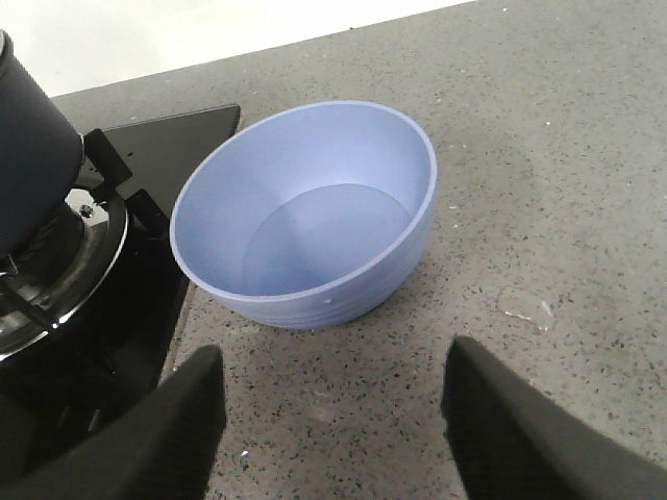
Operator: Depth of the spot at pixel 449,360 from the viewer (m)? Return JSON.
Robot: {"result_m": 0.111}
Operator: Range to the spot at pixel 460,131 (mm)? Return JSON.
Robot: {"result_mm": 381}
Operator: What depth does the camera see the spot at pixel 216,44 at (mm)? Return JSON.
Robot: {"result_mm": 552}
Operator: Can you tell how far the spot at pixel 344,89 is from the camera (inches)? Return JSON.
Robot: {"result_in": 18.1}
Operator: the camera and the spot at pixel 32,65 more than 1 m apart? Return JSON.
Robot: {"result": false}
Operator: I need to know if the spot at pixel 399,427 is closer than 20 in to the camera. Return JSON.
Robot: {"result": true}
